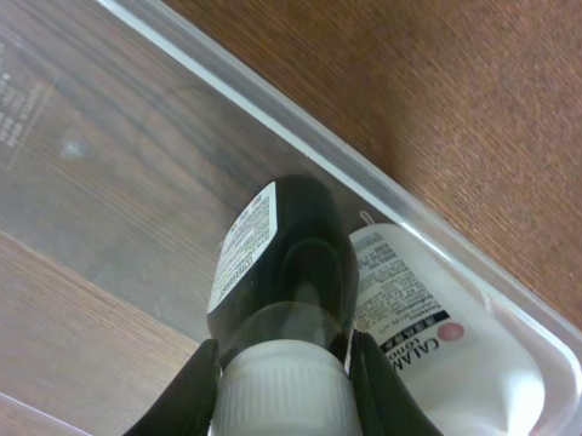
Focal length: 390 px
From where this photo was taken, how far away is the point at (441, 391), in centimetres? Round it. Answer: Around 9 cm
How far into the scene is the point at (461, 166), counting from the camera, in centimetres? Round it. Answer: Around 18 cm
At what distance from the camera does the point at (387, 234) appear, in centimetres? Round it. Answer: Around 16 cm
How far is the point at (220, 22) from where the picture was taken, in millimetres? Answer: Around 153 mm
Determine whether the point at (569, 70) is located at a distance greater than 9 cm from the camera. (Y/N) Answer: Y
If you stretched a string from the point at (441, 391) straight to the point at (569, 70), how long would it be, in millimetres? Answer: Around 152 mm
